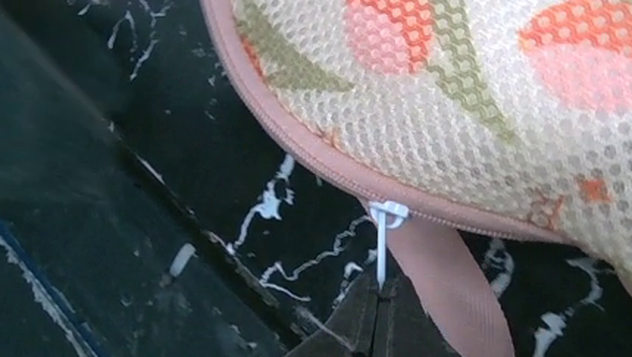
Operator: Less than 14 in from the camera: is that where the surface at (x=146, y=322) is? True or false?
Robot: True.
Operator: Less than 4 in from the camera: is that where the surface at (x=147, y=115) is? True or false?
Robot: False.
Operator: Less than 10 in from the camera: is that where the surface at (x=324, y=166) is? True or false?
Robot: True.
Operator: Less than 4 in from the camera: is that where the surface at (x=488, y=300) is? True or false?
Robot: False.
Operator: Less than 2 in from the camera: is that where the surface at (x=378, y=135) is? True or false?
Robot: False.
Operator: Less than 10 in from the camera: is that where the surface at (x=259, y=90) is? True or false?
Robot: True.
